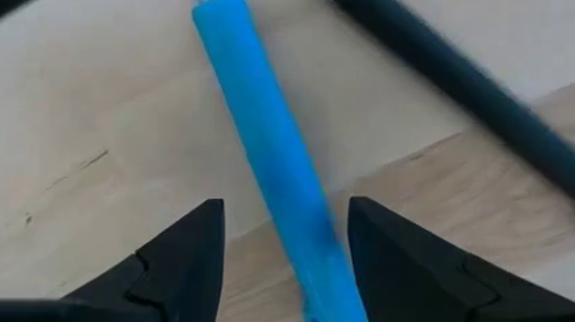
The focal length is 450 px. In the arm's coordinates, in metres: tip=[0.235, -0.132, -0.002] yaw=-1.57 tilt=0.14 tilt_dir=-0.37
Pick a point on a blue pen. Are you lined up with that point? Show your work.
Blue pen: at (277, 154)
Where the gripper would land: (289, 219)
Gap right in the image ≈ -0.003 m
Gap up in the image ≈ 0.016 m
Image right, in the arm's axes = (cos(yaw), sin(yaw)) = (cos(-1.57), sin(-1.57)) = (0.001, -1.000)
Image up, in the arm's axes = (-sin(yaw), cos(yaw)) = (1.000, 0.001)
Move = gap right · image right + gap up · image up = -0.003 · (0.001, -1.000) + 0.016 · (1.000, 0.001) = (0.016, 0.003) m
New position = tip + move = (0.235, -0.132) + (0.016, 0.003) = (0.251, -0.129) m
Length of the move = √(0.016² + 0.003²) = 0.016 m
Lined up (within 0.02 m)? 0.016 < 0.02, so yes
